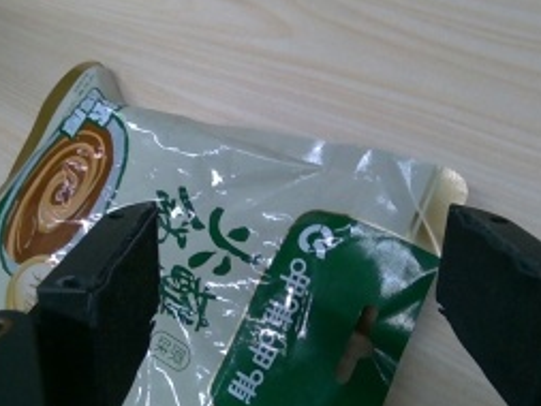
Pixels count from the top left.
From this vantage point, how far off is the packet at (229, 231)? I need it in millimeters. 166 mm
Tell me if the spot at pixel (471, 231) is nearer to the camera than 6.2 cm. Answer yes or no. No
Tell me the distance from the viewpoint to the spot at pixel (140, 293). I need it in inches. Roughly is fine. 3 in
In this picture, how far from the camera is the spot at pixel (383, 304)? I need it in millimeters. 141 mm
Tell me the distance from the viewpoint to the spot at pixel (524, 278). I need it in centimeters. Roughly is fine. 7 cm
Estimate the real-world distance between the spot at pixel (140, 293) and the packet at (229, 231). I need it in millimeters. 82 mm
